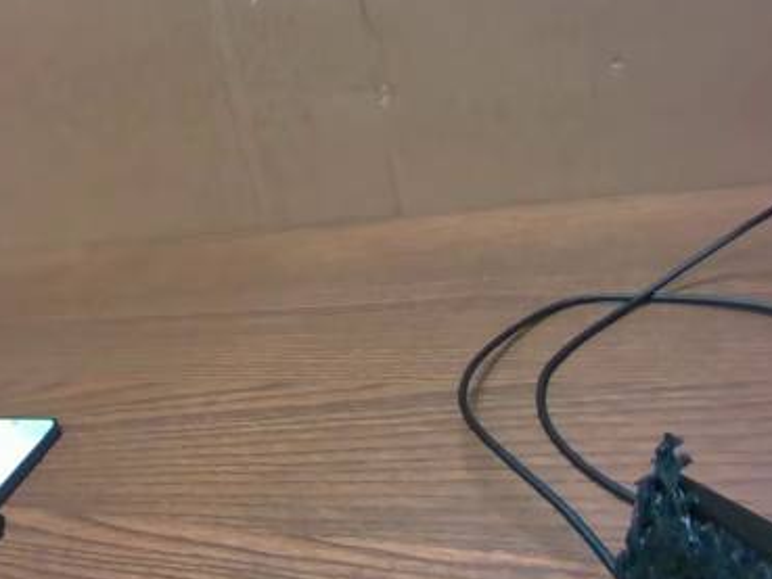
What is the fingertip distance to the phone seen at (7, 444)?
Options: 41.7 cm | 80.8 cm
Answer:
41.7 cm
